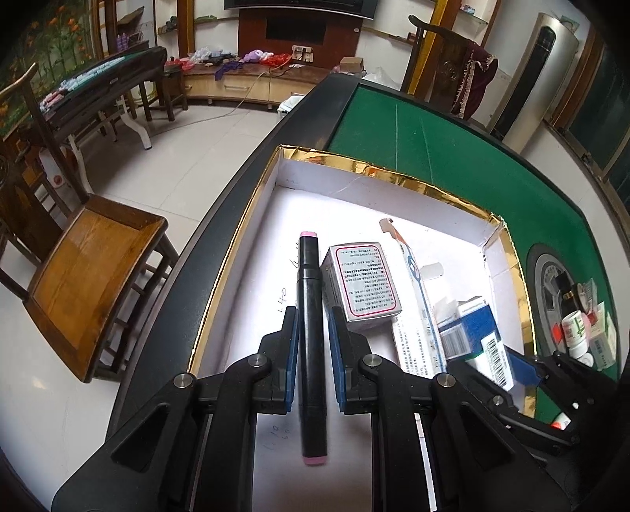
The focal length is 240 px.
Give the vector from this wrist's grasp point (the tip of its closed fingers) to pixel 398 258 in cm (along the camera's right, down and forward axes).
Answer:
(5.9, -3.4, 2.9)

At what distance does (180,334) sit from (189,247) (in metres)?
0.067

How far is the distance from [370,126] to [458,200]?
19.1 centimetres

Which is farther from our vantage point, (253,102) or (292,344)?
(253,102)

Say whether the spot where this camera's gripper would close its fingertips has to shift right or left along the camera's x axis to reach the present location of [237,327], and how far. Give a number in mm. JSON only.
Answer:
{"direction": "left", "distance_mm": 46}

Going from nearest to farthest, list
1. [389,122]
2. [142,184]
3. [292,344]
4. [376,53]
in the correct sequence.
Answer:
[292,344]
[389,122]
[142,184]
[376,53]

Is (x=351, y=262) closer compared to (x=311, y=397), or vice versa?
(x=311, y=397)

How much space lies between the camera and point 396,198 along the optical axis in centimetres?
19.8

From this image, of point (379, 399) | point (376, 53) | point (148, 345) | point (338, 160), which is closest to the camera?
point (379, 399)

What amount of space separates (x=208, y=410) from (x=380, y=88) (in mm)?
572

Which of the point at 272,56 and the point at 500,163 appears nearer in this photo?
the point at 500,163

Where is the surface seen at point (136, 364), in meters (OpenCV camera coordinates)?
(-0.120, 0.073, 0.122)

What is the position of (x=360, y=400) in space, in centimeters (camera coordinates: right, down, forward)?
(1.5, 4.5, 6.5)

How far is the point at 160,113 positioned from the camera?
5.341 ft

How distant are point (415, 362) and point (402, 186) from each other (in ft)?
0.453

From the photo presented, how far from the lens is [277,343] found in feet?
0.298

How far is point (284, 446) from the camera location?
0.107 metres

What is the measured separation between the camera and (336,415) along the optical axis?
0.397 feet

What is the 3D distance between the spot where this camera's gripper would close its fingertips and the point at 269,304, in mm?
35

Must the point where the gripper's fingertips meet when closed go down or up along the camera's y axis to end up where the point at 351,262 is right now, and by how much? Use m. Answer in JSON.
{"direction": "up", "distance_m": 0.032}

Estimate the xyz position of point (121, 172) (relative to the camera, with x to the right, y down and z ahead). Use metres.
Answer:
(-1.299, -0.581, 1.194)

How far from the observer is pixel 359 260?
13.6 cm

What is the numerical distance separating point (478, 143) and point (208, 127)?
1769 millimetres

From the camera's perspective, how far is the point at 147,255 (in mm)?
466

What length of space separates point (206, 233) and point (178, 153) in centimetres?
156.5

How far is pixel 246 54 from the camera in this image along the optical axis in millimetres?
1570

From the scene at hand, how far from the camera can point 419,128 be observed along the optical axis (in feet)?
1.127
